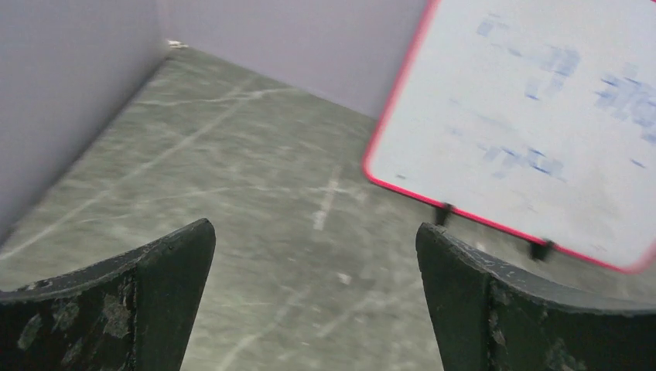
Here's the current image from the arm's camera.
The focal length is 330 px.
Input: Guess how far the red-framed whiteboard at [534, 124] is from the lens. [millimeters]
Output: 400 millimetres
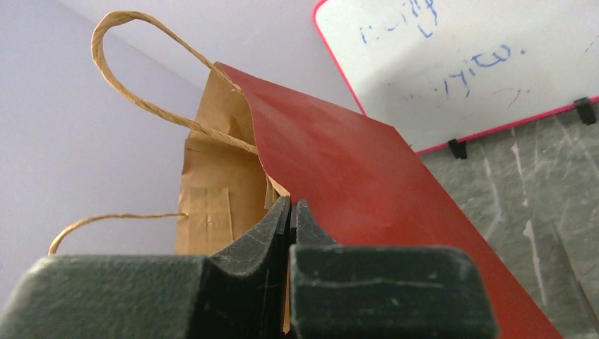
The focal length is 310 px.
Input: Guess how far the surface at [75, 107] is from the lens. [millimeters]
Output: 543 millimetres
